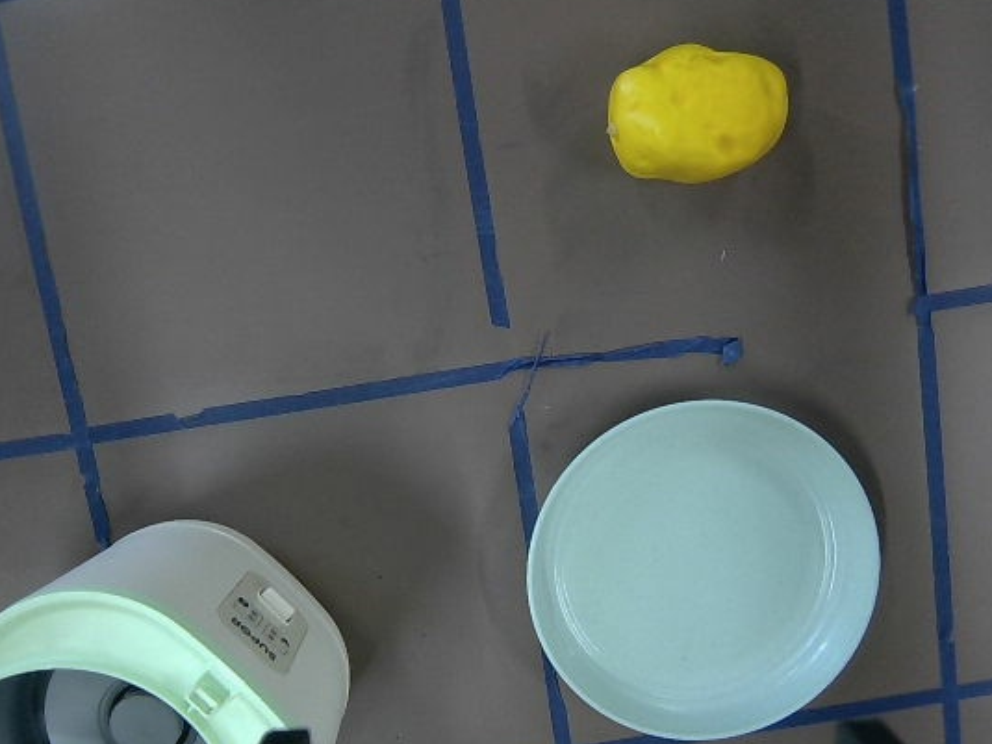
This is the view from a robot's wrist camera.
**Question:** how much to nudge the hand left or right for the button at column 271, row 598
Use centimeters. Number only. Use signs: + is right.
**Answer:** -13.1

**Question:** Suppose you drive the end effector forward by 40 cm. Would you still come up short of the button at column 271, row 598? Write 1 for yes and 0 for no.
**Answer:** 0

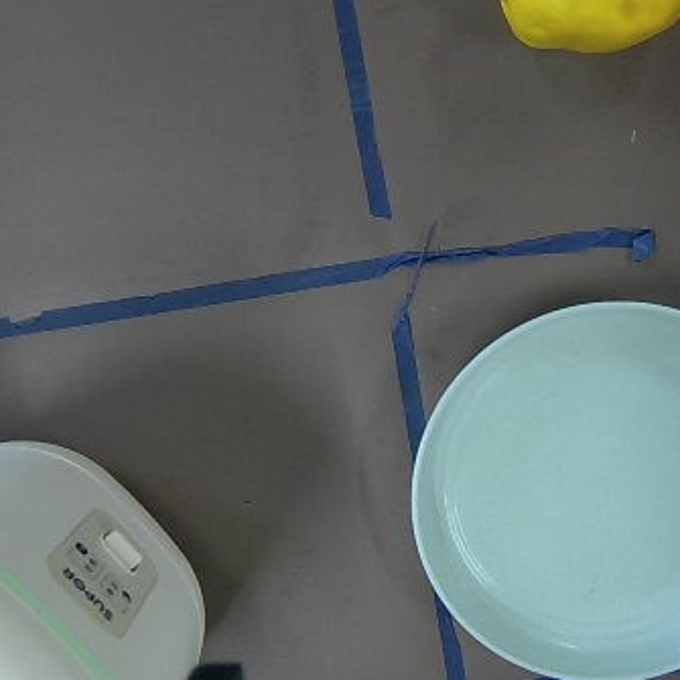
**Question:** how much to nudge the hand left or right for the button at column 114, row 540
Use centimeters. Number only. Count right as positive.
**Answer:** -16.1

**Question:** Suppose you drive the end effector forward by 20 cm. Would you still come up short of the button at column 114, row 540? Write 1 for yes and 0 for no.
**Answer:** 1

